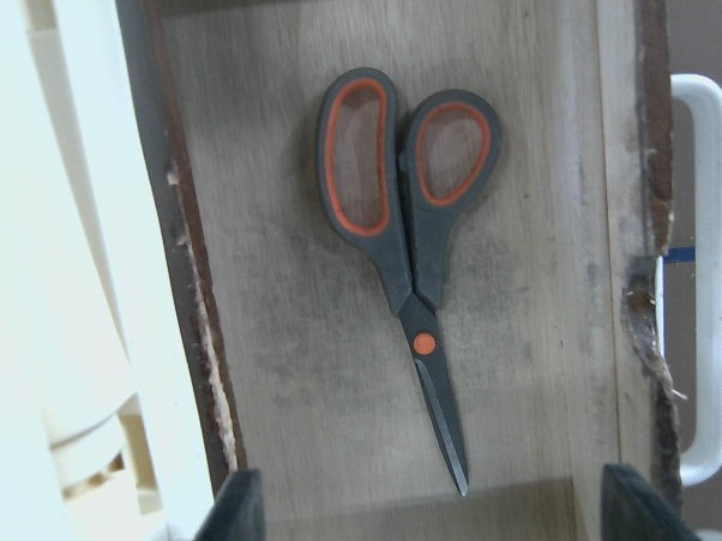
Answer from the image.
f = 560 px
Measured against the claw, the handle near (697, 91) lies right.
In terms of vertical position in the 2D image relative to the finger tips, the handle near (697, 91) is further up.
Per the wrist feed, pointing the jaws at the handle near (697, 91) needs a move up.
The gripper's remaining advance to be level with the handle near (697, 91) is 5.6 centimeters.
